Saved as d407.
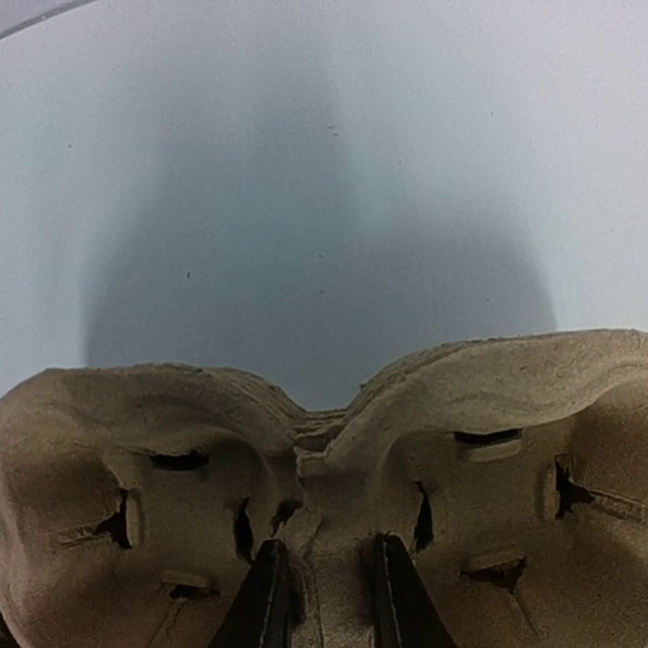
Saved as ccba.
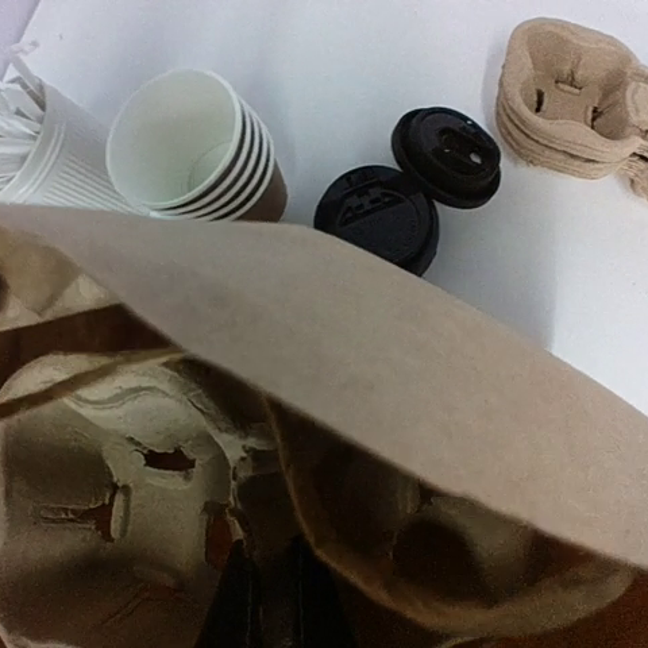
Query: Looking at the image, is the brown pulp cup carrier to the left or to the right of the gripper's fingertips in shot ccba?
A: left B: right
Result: B
